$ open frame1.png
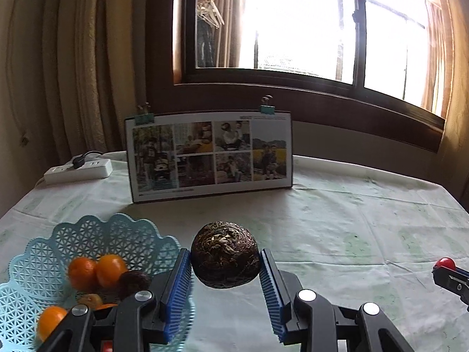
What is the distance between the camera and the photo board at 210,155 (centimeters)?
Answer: 35.6 centimetres
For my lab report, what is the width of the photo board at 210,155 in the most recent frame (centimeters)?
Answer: 14.0 centimetres
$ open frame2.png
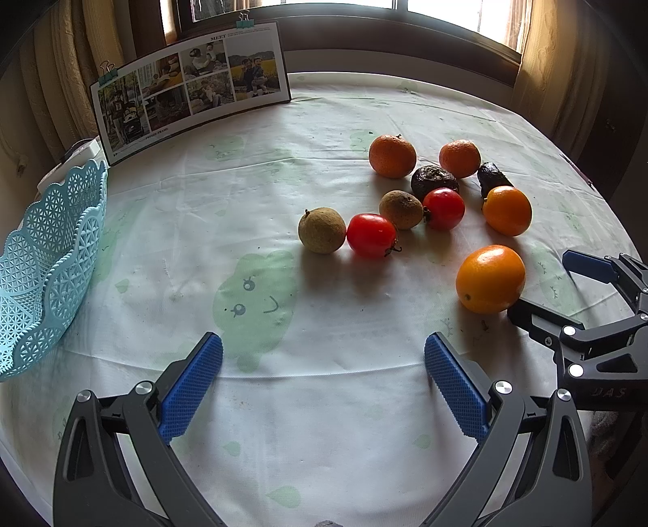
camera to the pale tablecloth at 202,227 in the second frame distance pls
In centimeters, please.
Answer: 15.9 centimetres
